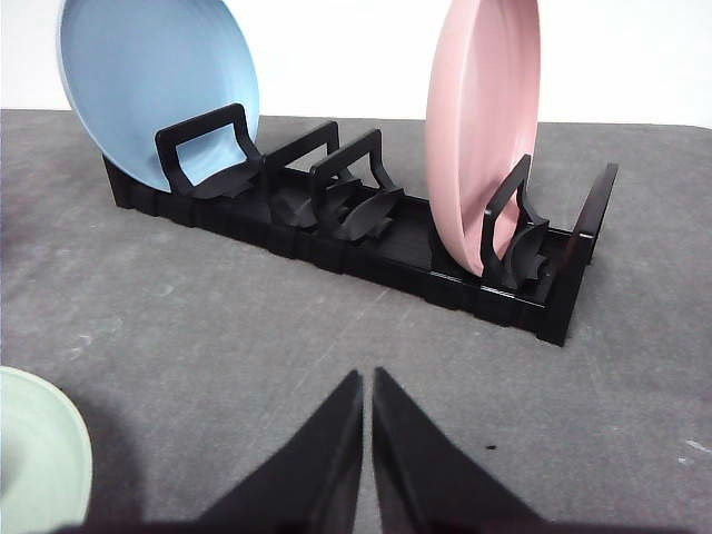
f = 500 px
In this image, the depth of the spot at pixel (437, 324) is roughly 33.0 cm.
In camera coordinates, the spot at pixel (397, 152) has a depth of 58.9 cm.
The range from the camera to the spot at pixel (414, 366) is 29.7 cm.
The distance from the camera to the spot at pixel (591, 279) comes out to 37.5 cm.
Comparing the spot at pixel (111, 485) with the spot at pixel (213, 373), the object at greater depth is the spot at pixel (213, 373).
